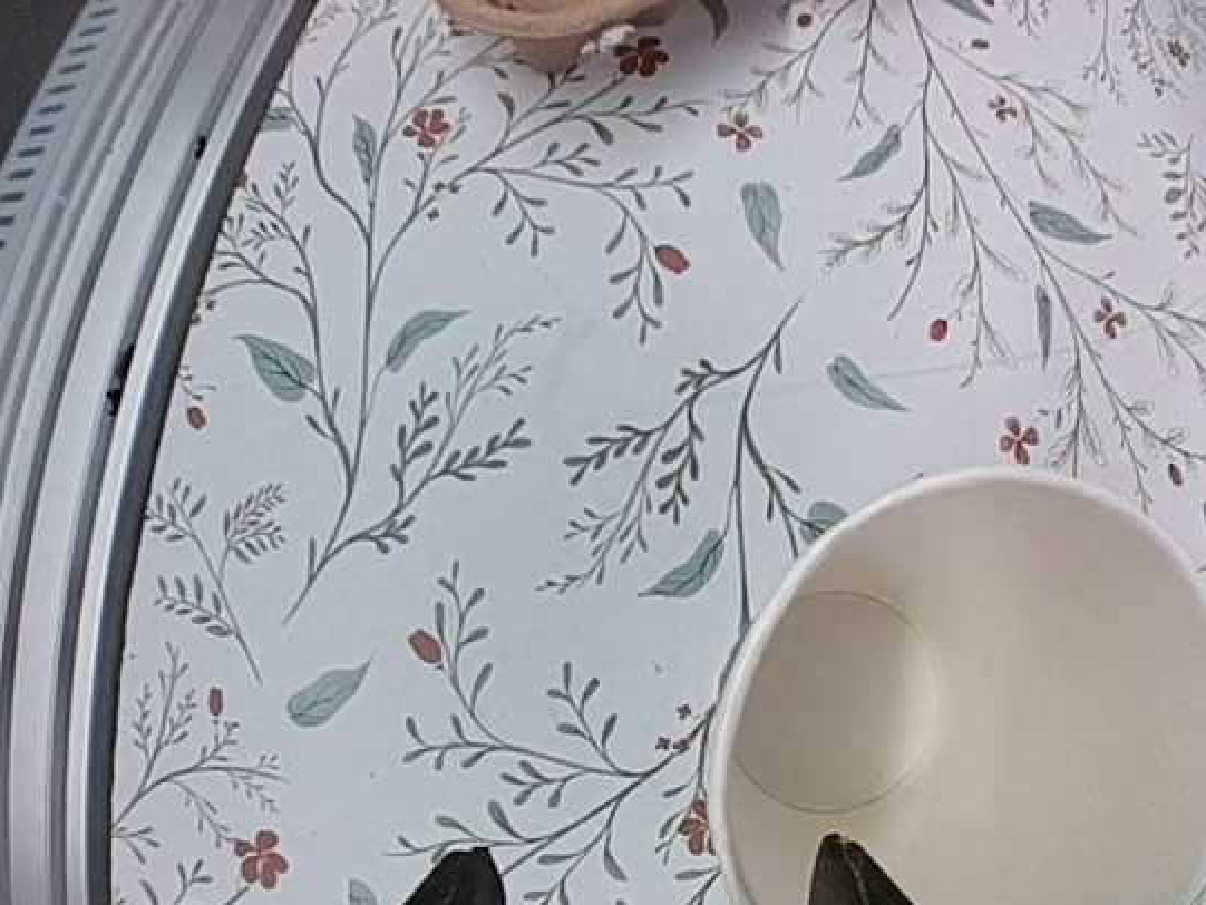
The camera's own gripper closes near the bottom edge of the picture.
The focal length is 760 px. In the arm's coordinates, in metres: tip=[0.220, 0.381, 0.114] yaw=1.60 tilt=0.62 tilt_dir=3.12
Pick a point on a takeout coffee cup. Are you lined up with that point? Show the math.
Takeout coffee cup: at (981, 683)
Going straight down, the gripper lands at: (637, 757)
Offset right in the picture ≈ 0.085 m
Offset up in the picture ≈ 0.018 m
Picture right, in the arm's axes = (cos(yaw), sin(yaw)) = (cos(1.60), sin(1.60)) = (-0.029, 1.000)
Picture up, in the arm's axes = (-sin(yaw), cos(yaw)) = (-1.000, -0.029)
Move = offset right · picture right + offset up · picture up = 0.085 · (-0.029, 1.000) + 0.018 · (-1.000, -0.029) = (-0.020, 0.084) m
Target = tip + move = (0.220, 0.381) + (-0.020, 0.084) = (0.200, 0.465) m
Distance to move = √((-0.020)² + 0.084²) = 0.086 m
Lined up (within 0.02 m)? 0.086 ≥ 0.02, so no
